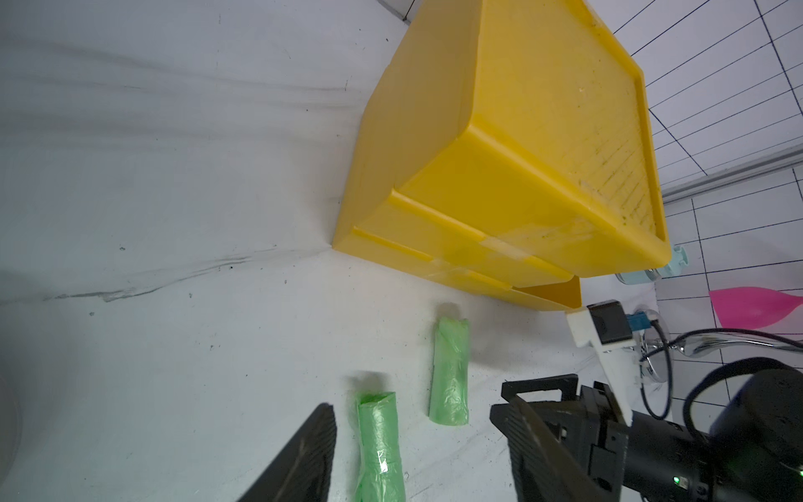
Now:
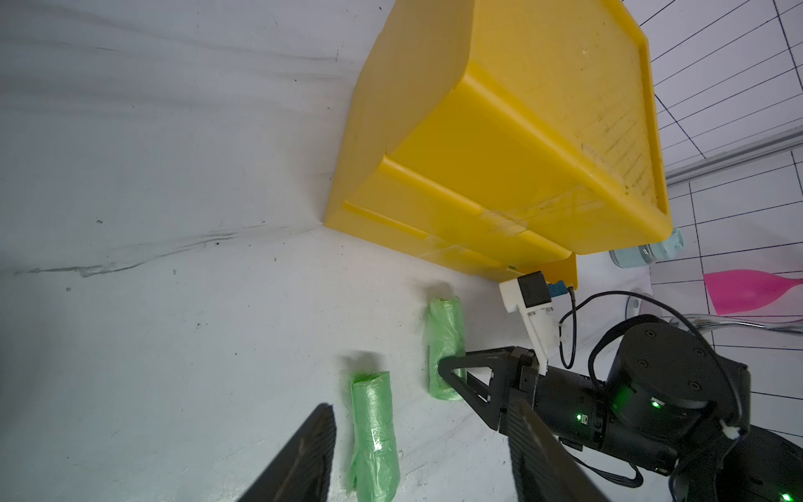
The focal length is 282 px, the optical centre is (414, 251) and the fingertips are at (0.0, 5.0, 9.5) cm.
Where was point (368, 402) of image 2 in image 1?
[374, 423]
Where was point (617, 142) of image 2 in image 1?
[615, 174]
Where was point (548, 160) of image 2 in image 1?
[548, 196]
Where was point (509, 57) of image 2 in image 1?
[509, 104]
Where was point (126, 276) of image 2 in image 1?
[146, 300]
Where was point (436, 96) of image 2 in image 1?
[442, 141]
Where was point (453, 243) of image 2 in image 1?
[458, 265]
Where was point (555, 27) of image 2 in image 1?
[552, 70]
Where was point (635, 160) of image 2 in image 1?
[633, 189]
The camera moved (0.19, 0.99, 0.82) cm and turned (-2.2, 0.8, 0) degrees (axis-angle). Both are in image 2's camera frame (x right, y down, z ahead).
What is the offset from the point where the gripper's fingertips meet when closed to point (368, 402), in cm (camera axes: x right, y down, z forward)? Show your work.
Same point in image 1: (374, 423)
Lens distortion: small
With the camera's turn undone = (374, 423) rotated by (2.2, -0.8, 0) degrees = (371, 409)
Shift in y = 409 - 402 = 7 px, too small to triangulate
Depth ~ 25.9 cm
Right of the camera ~ -4.3 cm
Down from the camera ~ 12.9 cm
Offset = (right, down, depth) - fingertips = (-4.3, 12.9, 25.9) - (0.0, 5.0, 9.5) = (-4.3, 7.9, 16.4) cm
Would closing now pinch that exact spot? no
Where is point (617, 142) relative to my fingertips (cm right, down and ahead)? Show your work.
Same point in image 1: (615, 174)
Lens distortion: small, but non-square pixels can throw off triangulation
Depth ~ 18.9 cm
Right of the camera ~ 13.6 cm
Down from the camera ~ -6.9 cm
Offset = (right, down, depth) - fingertips = (13.6, -6.9, 18.9) - (0.0, 5.0, 9.5) = (13.6, -11.9, 9.4) cm
Would closing now pinch that exact spot? no
